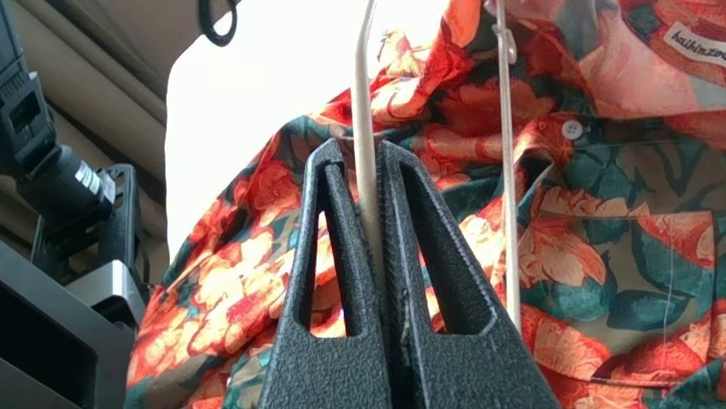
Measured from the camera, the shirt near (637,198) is 34.5 cm away.
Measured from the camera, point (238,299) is 47.4 cm away.
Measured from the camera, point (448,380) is 7.5 cm away.
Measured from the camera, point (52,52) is 132.2 cm away.
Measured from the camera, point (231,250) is 52.7 cm away.
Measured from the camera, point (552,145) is 37.5 cm away.
